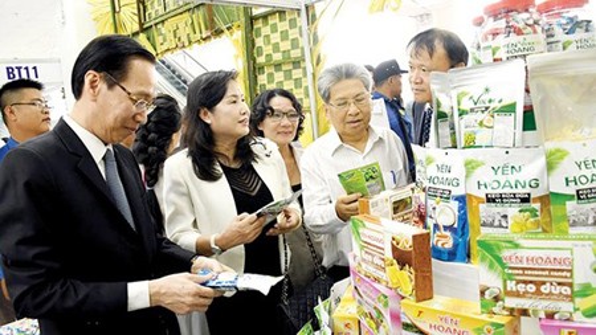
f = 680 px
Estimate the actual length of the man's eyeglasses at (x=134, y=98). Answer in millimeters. Physically, the man's eyeglasses at (x=134, y=98) is about 166 millimeters in length.
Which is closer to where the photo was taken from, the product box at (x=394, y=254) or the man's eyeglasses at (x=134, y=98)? Comparing how far the product box at (x=394, y=254) and the man's eyeglasses at (x=134, y=98) are from the camera, the nearer is the product box.
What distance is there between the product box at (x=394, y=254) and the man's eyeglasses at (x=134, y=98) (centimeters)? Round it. The estimated distance from the man's eyeglasses at (x=134, y=98) to the product box at (x=394, y=254) is 87 centimeters.
